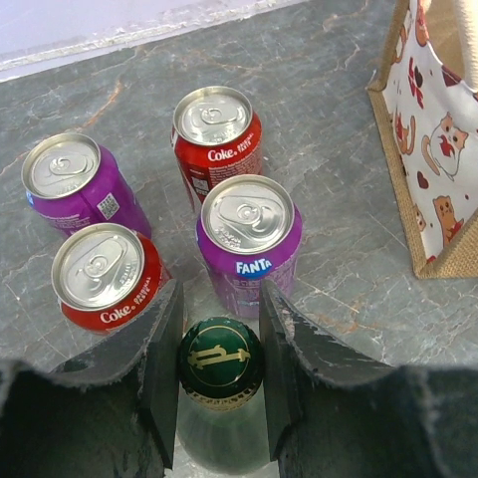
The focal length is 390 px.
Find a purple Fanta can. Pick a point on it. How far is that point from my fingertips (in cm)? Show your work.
Where the fingertips would meet: pixel (221, 288), depth: about 14.9 cm
Purple Fanta can: pixel (249, 223), depth: about 22.3 cm
Forward = object depth - fingertip depth = 22.3 - 14.9 = 7.4 cm
Right of the fingertips: about 1.5 cm
Down from the fingertips: about -2.8 cm
Total distance = sqrt(forward^2 + right^2 + down^2) = sqrt(7.4^2 + 1.5^2 + (-2.8)^2) = 8.1 cm
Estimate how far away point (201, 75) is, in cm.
44.6
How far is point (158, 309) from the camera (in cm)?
11.3
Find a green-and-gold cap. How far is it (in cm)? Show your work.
Pixel: (220, 356)
Opposite edges: (221, 318), (221, 409)
Apparent size = 409 - 318 = 91 px
Actual size: about 2.7 cm
Distance = focal length * actual size / apparent size = 390 * 2.7 / 91 = 11.6 cm
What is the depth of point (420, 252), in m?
0.316
